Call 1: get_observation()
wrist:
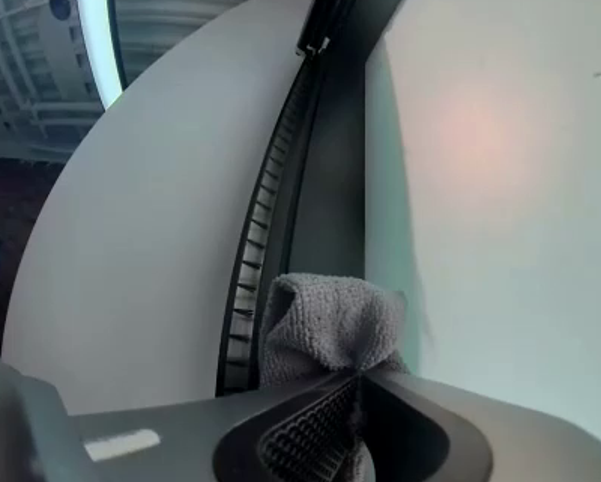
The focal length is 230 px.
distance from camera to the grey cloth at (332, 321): 99 mm
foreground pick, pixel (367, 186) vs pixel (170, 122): pixel (367, 186)
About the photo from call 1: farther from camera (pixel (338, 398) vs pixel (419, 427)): pixel (338, 398)
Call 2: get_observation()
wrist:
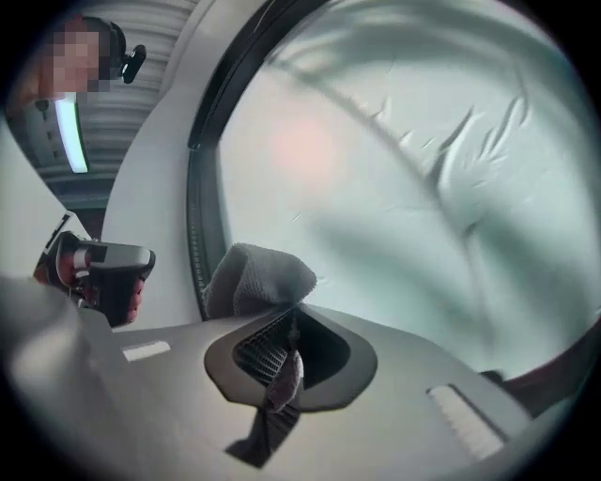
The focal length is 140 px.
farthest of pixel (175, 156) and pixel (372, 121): pixel (175, 156)
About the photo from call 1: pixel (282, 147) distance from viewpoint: 191 mm
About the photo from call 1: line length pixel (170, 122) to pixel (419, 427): 410 mm
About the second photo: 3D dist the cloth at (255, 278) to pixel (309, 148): 151 mm
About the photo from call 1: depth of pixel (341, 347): 97 mm
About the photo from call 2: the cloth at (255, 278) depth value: 92 mm
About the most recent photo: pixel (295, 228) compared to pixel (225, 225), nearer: pixel (295, 228)
